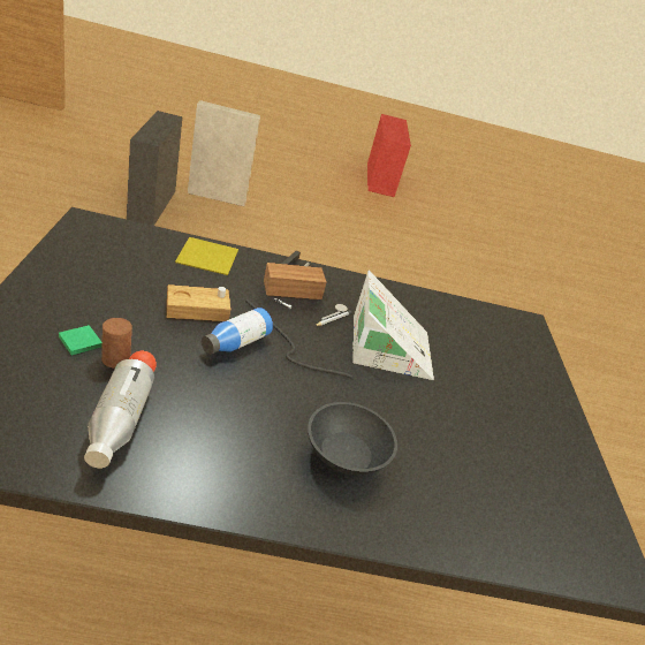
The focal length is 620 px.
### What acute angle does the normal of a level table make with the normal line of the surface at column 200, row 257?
0°.

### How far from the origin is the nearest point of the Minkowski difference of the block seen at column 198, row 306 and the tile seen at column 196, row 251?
87mm.

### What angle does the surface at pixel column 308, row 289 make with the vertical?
0°.

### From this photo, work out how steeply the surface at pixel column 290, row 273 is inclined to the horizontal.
1°.

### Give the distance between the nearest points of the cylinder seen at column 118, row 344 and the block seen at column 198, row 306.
113mm.

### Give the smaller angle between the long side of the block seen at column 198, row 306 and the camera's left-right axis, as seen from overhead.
11°.

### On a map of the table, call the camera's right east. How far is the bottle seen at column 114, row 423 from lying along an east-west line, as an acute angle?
88°.

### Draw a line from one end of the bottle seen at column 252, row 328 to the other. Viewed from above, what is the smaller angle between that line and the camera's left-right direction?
48°.

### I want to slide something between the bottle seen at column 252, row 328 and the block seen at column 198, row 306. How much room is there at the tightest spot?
28mm.

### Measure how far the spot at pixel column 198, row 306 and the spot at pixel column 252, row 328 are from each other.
107mm.

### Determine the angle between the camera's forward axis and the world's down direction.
55°.

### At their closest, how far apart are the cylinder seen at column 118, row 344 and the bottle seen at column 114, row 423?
35mm.

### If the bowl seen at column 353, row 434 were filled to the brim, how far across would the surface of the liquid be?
119mm.

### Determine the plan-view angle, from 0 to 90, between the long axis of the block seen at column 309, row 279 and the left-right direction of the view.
11°.

